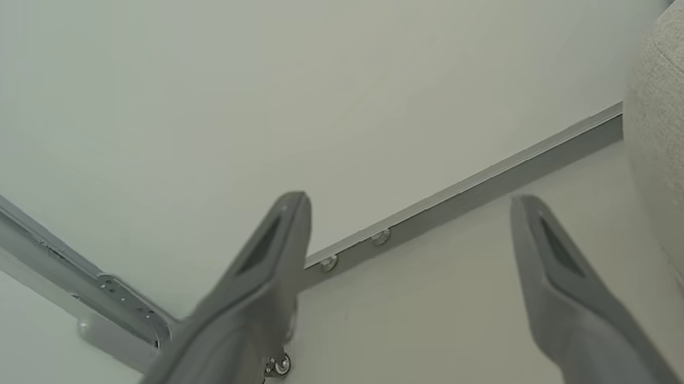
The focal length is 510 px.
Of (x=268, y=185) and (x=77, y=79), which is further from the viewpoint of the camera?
(x=268, y=185)

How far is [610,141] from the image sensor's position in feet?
2.449

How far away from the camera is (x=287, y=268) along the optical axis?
94 millimetres

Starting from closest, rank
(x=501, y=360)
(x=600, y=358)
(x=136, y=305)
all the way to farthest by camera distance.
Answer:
(x=600, y=358) < (x=501, y=360) < (x=136, y=305)

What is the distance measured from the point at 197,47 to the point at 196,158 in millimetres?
174

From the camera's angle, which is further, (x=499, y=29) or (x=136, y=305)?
(x=136, y=305)

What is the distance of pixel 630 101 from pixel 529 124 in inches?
13.08

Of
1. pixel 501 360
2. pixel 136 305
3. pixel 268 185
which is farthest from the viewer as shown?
pixel 136 305

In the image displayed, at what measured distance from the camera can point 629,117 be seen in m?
0.385

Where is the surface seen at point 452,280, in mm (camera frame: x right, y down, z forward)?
(167, 134, 755)

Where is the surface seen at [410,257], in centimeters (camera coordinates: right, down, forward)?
(11.6, 11.0, 84.8)

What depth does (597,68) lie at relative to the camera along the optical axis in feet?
2.136

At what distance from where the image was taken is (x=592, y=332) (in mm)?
73

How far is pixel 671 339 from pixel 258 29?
1.968ft

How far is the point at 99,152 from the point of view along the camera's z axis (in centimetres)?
76.1

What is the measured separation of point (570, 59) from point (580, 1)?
78 mm

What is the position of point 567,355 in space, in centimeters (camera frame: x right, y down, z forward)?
(3.6, 2.6, 7.8)

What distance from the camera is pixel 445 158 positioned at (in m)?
0.751

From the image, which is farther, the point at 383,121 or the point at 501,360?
the point at 383,121

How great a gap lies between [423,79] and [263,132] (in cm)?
24.1

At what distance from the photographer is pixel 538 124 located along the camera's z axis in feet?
2.325

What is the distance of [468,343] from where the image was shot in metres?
0.664

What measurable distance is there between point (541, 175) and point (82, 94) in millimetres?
686
